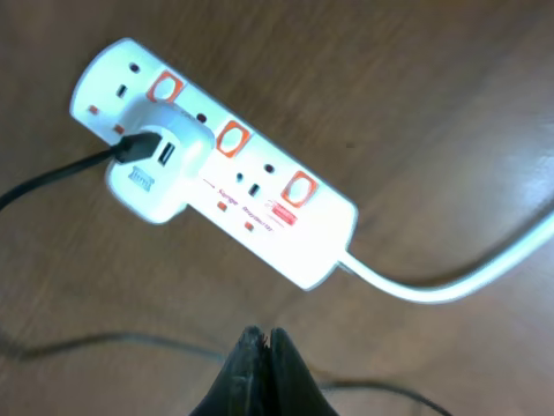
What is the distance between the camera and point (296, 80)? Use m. 0.255
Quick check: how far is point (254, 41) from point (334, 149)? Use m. 0.092
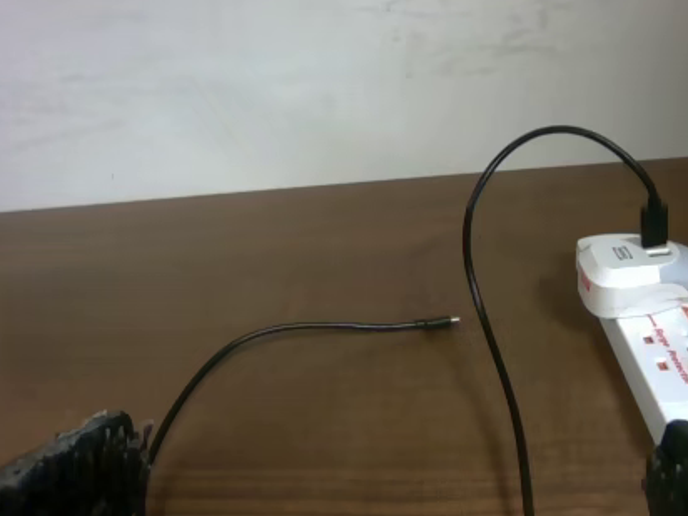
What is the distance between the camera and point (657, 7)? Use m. 0.489
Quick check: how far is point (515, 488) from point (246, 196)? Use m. 0.455
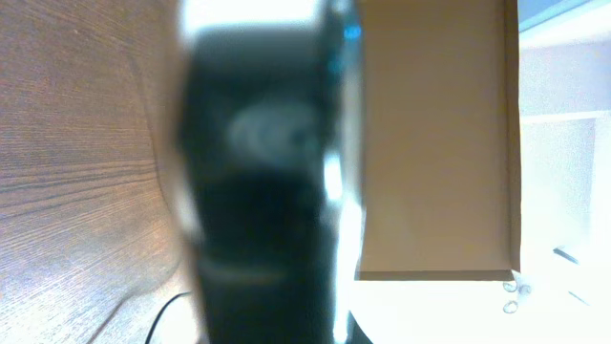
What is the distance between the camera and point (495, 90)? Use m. 0.864
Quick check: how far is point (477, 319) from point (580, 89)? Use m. 1.918
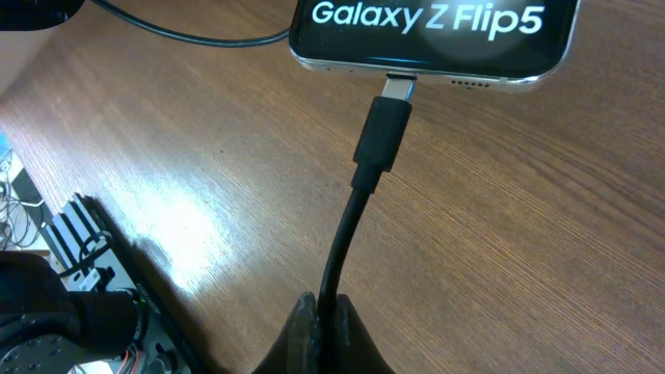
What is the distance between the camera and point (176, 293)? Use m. 0.364
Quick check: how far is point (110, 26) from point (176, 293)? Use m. 0.474
